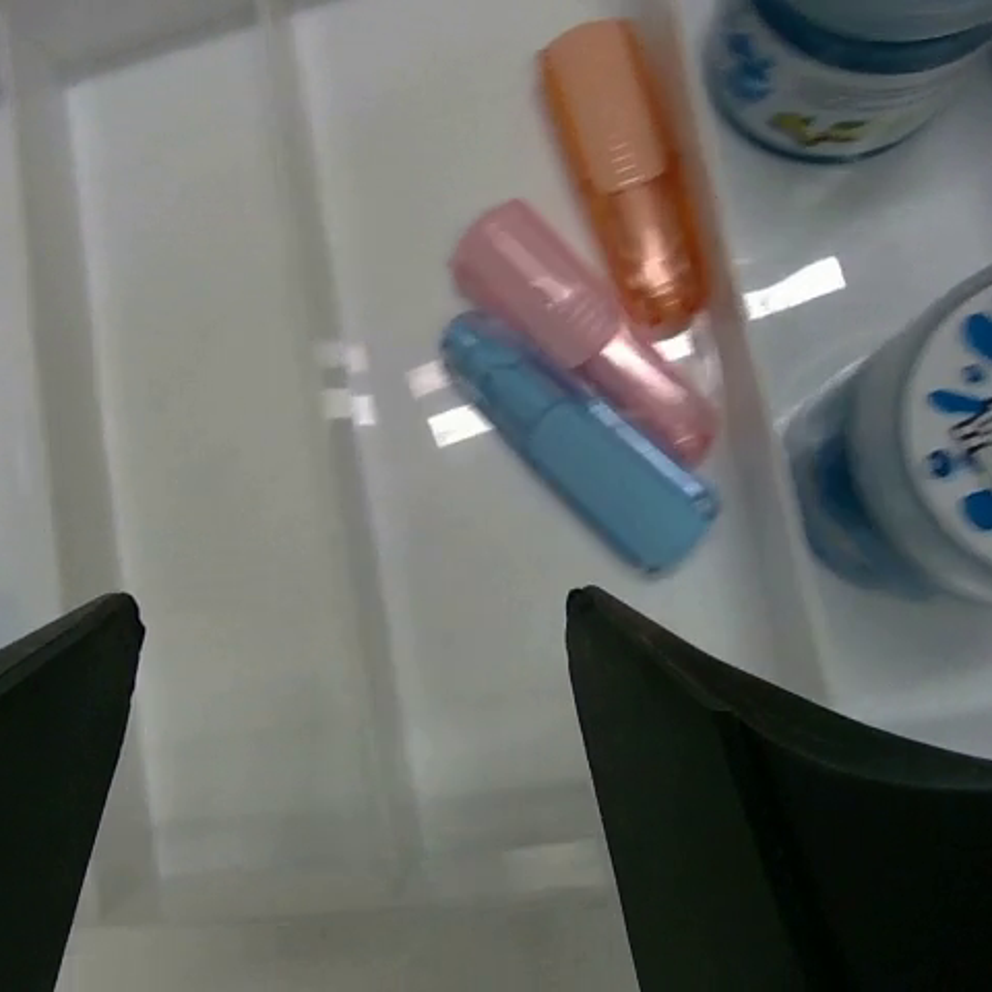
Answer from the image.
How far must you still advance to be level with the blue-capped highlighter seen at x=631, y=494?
Approx. 53 mm
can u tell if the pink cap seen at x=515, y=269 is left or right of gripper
Right
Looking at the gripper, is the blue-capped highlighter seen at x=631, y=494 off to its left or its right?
Right
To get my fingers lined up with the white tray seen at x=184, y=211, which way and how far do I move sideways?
Left: 55 mm
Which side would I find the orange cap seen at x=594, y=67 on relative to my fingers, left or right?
Right
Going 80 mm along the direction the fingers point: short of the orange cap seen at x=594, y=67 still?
Yes
